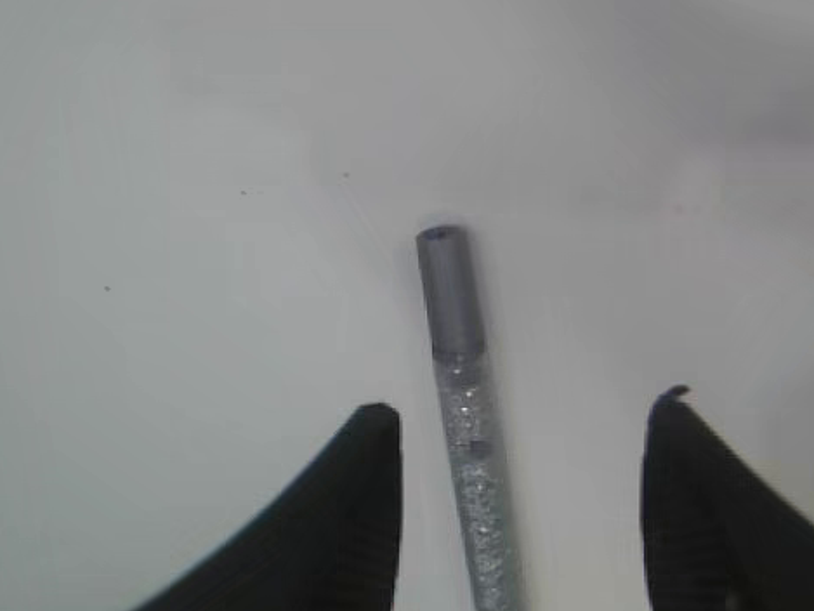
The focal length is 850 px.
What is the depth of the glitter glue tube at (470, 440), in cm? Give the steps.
Real size ≈ 1.4 cm
Edges: (448, 445), (499, 436)
Size in pixels = √((499 - 448)² + (445 - 436)²) = 52 px
Distance = focal length · real size / size in pixels = 850 · 1.4 / 52 = 22.9 cm
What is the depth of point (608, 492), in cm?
23.2
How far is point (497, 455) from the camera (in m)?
0.228
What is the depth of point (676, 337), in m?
0.214
